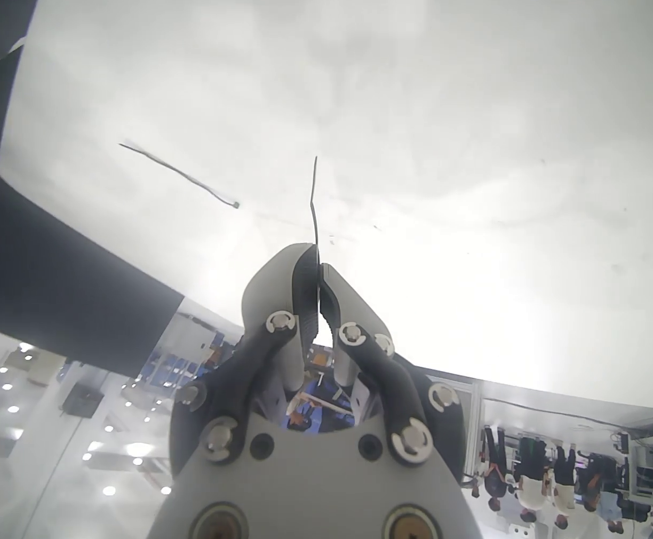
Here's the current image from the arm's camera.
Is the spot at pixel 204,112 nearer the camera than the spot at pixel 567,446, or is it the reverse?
the spot at pixel 204,112

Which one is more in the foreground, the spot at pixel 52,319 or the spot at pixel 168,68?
the spot at pixel 168,68

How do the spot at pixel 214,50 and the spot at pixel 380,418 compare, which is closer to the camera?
the spot at pixel 380,418

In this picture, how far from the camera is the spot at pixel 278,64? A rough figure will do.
11 centimeters

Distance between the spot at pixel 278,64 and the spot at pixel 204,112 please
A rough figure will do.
6 centimeters

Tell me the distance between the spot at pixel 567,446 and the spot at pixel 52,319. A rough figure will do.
638 centimeters

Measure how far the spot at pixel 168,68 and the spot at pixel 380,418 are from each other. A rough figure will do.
18 centimeters

